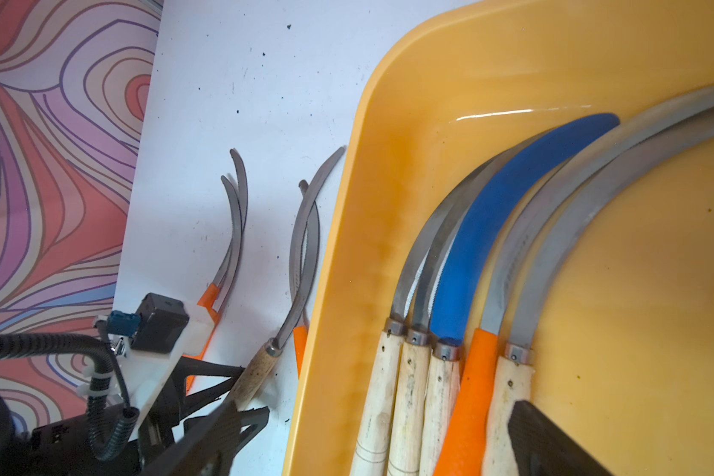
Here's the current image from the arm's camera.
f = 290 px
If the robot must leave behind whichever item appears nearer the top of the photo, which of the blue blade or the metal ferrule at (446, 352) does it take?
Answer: the metal ferrule
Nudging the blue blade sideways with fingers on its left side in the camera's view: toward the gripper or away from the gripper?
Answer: away from the gripper
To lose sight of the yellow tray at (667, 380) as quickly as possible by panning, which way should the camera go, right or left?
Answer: left
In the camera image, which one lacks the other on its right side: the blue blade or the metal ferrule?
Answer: the blue blade
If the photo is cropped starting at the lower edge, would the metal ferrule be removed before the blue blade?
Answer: yes
